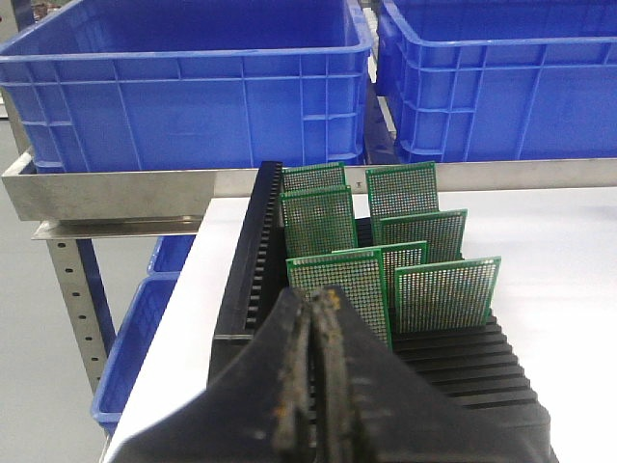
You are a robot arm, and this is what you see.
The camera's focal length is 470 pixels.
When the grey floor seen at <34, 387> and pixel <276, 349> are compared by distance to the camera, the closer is pixel <276, 349>.
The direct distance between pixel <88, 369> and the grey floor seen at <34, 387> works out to 21 in.
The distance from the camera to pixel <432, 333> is 13 in.
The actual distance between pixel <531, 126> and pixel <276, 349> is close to 22 in.
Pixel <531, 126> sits 22 in from the camera.
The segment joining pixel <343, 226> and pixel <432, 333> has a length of 4 in.
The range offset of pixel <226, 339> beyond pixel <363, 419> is 7 in.
